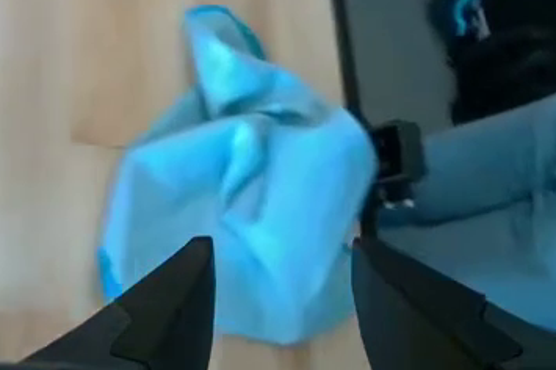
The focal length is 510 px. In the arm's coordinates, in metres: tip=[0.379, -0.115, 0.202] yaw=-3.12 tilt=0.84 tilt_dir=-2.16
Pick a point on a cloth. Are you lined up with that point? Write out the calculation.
Cloth: at (246, 171)
Where the gripper would land, going straight down: (54, 302)
Error right in the picture ≈ 0.111 m
Error up in the picture ≈ 0.088 m
Picture right, in the arm's axes = (cos(yaw), sin(yaw)) = (cos(-3.12), sin(-3.12)) = (-1.000, -0.022)
Picture up, in the arm's axes = (-sin(yaw), cos(yaw)) = (0.022, -1.000)
Move = error right · picture right + error up · picture up = 0.111 · (-1.000, -0.022) + 0.088 · (0.022, -1.000) = (-0.109, -0.090) m
Target = tip + move = (0.379, -0.115) + (-0.109, -0.090) = (0.270, -0.205) m
Distance to move = √((-0.109)² + (-0.090)²) = 0.141 m
Lined up (within 0.02 m)? 0.141 ≥ 0.02, so no
